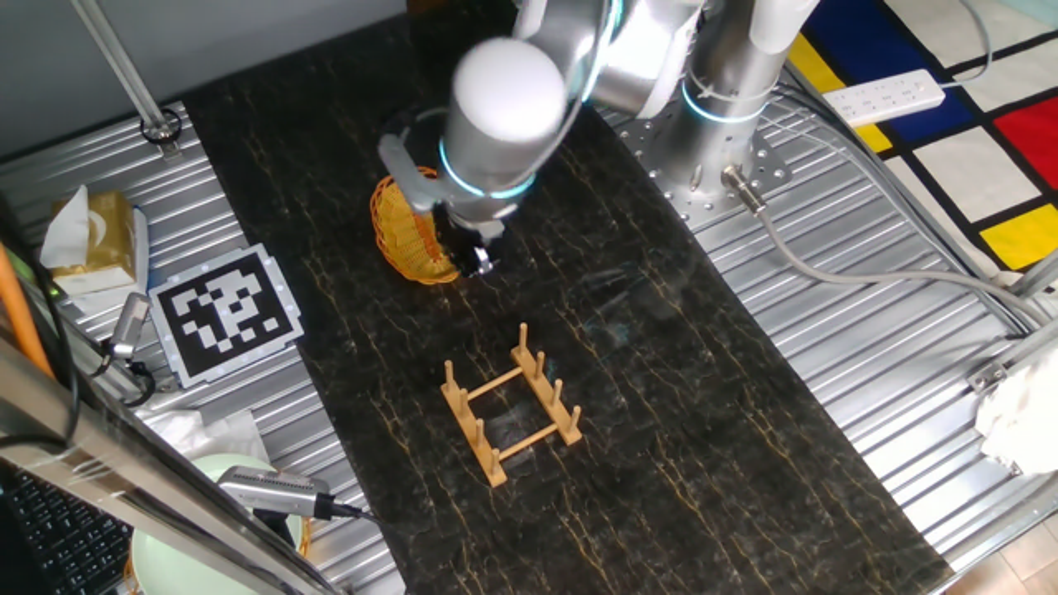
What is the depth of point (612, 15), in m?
0.700
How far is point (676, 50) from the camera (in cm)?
70.3
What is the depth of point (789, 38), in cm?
95.9
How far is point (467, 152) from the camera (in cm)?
68.5
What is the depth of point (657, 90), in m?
0.720
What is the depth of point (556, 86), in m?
0.606
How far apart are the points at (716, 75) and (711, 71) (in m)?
0.008
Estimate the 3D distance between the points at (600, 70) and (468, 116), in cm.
15.2
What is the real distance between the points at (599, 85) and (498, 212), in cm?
16.6
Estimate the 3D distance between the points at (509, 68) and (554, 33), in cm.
5.4
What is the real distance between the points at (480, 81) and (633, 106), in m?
0.204
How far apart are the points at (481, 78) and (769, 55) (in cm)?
52.4
